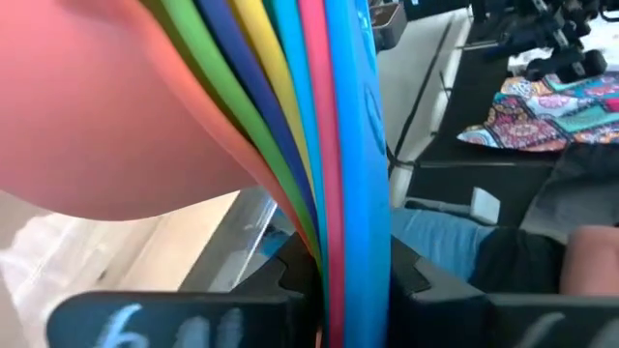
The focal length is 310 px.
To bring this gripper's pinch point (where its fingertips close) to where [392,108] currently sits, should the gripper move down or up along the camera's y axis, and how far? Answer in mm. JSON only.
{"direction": "up", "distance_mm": 519}

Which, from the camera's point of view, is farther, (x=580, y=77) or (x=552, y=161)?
(x=552, y=161)

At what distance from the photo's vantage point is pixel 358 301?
0.205 ft

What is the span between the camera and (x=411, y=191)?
2361mm

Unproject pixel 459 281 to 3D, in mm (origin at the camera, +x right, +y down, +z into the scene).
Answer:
(30, 21, 63)

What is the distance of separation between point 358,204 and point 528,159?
2.396 metres

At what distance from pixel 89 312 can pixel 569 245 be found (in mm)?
850

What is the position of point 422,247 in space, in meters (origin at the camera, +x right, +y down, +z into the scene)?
(0.242, 0.157, 0.682)

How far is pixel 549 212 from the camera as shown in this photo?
167.9cm

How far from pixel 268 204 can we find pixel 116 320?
238mm

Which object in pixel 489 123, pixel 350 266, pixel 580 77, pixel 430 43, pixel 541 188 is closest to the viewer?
pixel 350 266

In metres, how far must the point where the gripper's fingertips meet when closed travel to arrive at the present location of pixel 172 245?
0.149

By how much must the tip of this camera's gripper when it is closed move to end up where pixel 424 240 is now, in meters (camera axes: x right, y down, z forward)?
(0.239, 0.122, 0.581)

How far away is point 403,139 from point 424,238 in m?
1.915

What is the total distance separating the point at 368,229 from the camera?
6.1cm

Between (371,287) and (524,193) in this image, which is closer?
(371,287)

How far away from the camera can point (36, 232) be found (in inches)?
6.25

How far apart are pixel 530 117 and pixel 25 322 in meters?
2.780

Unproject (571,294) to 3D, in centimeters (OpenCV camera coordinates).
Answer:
(50.3, 22.9, 60.0)

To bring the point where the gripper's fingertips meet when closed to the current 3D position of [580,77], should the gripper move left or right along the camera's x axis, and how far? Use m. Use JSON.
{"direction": "right", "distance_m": 0.451}

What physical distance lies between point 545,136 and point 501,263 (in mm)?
1872

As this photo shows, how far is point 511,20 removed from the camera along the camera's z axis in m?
0.546

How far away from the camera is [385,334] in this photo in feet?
0.223

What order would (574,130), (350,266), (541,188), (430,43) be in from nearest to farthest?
(350,266) → (541,188) → (574,130) → (430,43)

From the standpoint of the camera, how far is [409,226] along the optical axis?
0.728 m

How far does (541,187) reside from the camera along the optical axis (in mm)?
1833
